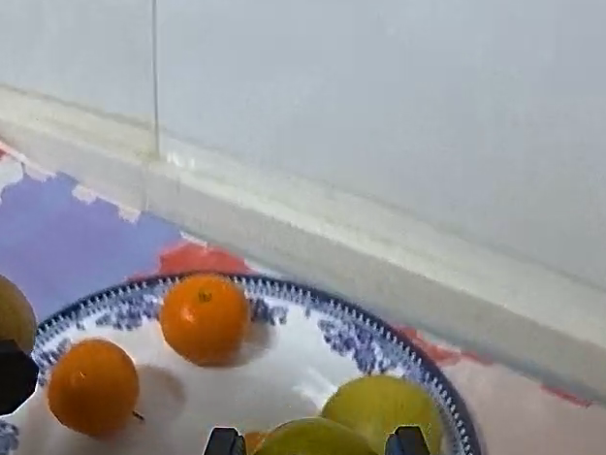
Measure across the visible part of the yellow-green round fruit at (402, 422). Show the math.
Physical size ≈ 4.5 cm
Opposite edges: (345, 383), (443, 451)
Apparent size = √((443 - 345)² + (451 - 383)²) = 119 px
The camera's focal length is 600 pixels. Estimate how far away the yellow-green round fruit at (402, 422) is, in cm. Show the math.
Distance from the camera = focal length · physical size / apparent size = 600 · 4.5 / 119 = 22.7 cm
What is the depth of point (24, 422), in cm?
23.1
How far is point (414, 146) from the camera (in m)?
0.269
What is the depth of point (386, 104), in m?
0.265
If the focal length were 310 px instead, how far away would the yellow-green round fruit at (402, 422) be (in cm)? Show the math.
Distance from the camera = focal length · physical size / apparent size = 310 · 4.5 / 119 = 11.7 cm
